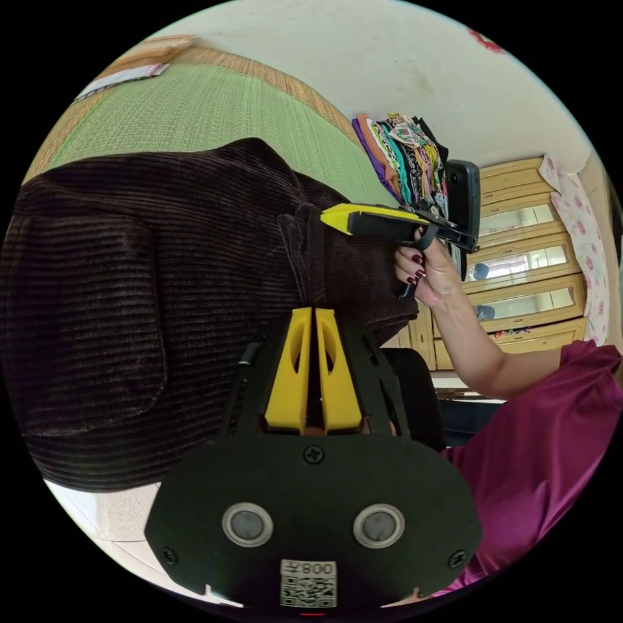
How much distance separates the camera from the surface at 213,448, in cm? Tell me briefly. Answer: The range from the camera to the surface at 213,448 is 4.6cm.
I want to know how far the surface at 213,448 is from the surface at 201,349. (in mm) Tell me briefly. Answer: A straight line from the surface at 213,448 to the surface at 201,349 would be 114mm long.
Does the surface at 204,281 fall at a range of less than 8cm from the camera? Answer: no
